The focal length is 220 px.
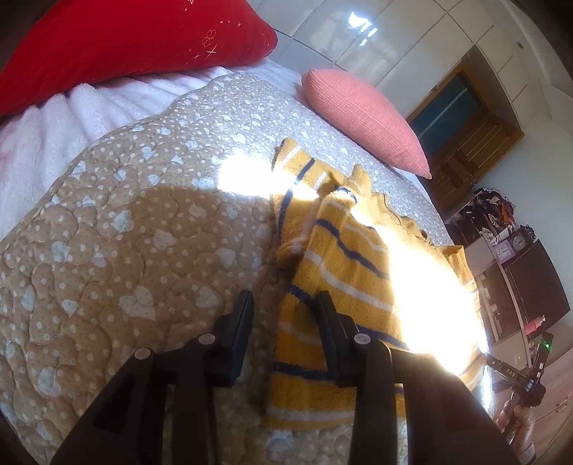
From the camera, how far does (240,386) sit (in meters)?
0.084

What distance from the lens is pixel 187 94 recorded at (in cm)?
20.8

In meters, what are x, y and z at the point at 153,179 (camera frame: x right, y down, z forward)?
(-0.084, -0.038, 0.119)

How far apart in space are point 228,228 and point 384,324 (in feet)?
0.389

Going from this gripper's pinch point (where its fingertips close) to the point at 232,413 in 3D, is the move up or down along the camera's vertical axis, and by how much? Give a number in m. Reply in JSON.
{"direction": "down", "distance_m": 0.043}

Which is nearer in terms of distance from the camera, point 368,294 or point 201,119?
point 368,294

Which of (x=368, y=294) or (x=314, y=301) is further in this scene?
(x=368, y=294)

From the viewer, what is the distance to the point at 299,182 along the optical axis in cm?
20.0

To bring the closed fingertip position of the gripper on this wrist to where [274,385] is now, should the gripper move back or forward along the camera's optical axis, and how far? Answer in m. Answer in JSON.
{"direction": "back", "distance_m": 0.044}

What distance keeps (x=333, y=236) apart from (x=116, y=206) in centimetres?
13.4

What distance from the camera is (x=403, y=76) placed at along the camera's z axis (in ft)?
4.409

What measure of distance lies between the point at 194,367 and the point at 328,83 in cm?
48.5

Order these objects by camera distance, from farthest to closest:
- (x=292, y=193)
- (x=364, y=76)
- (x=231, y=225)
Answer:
1. (x=364, y=76)
2. (x=292, y=193)
3. (x=231, y=225)

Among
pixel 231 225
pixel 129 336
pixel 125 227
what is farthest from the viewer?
pixel 231 225

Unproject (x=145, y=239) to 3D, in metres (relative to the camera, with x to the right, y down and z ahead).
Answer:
(-0.073, 0.000, 0.097)

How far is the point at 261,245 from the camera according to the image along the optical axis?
143mm

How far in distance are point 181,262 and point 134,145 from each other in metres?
0.100

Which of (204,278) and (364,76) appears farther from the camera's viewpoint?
(364,76)

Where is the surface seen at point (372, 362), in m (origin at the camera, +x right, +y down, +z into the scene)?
(0.029, 0.042, 0.062)

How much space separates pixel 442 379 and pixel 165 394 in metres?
0.097

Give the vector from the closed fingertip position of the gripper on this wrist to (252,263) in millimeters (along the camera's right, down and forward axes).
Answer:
(-20, -21, 0)

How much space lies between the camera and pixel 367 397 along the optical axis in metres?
0.048

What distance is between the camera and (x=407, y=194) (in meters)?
0.486

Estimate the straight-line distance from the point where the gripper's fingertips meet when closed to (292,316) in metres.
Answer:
0.024

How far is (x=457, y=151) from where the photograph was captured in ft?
6.804

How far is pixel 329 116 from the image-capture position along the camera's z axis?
441 millimetres

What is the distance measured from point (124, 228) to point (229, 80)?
1.088 feet
